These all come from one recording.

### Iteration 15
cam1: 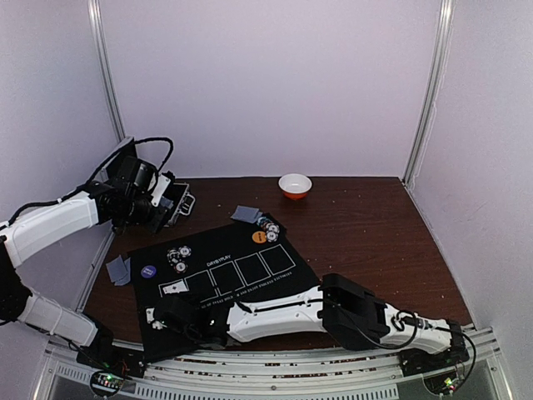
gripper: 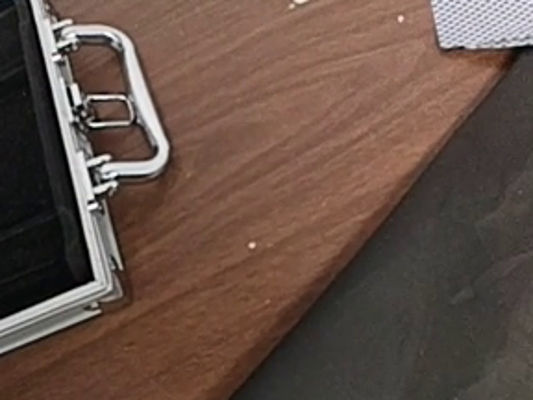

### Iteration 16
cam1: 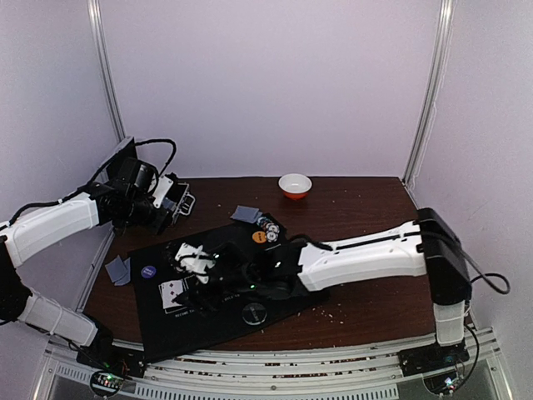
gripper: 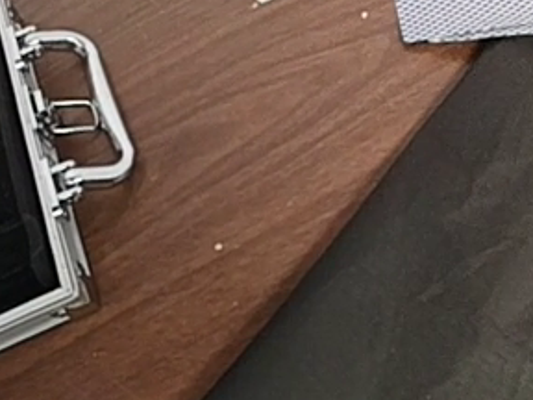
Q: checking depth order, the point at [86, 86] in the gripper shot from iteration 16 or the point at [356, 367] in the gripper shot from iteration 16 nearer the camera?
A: the point at [356, 367] in the gripper shot from iteration 16
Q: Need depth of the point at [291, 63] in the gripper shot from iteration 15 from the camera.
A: roughly 12.5 inches
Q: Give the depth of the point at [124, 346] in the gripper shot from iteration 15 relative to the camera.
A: roughly 10.8 inches
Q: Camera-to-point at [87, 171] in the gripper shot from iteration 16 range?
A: roughly 11.0 inches
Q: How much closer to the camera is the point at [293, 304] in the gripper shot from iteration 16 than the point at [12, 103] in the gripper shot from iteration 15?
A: 3.0 inches
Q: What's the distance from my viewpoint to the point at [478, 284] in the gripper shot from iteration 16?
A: roughly 9.8 inches
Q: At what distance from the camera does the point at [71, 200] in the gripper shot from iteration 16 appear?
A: roughly 10.7 inches
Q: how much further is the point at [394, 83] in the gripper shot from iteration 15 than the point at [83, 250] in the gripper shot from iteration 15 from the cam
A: roughly 1.8 inches
